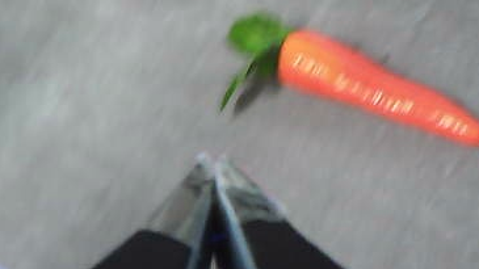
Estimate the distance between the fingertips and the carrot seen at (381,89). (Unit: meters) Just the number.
0.270
